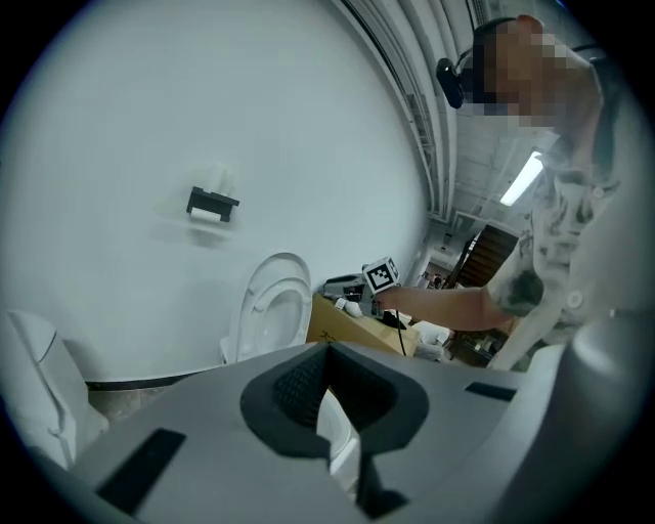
Input: Is pixel (300, 266) more distant from the camera than 200 cm?
[A] No [B] Yes
Output: A
Input: I want to know how far pixel (187, 300) is from the camera.
[A] 109.0 cm [B] 55.0 cm
Output: B
Input: Pixel (468, 230) or pixel (344, 228), which one's closer?
[A] pixel (468, 230) [B] pixel (344, 228)
Output: B
Input: Who's closer to the camera, pixel (236, 201) or pixel (330, 220)?
[A] pixel (330, 220) [B] pixel (236, 201)
Output: B
